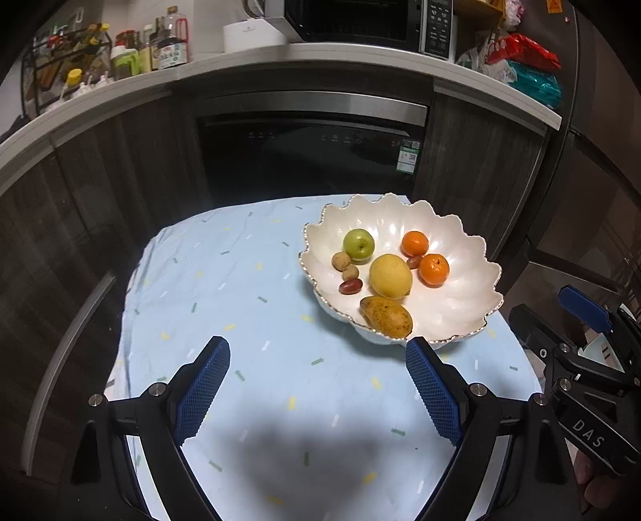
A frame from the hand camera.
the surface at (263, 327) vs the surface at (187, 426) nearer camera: surface at (187, 426)
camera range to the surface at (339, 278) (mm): 344
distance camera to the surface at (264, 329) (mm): 296
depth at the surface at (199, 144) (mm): 581
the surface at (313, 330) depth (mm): 298
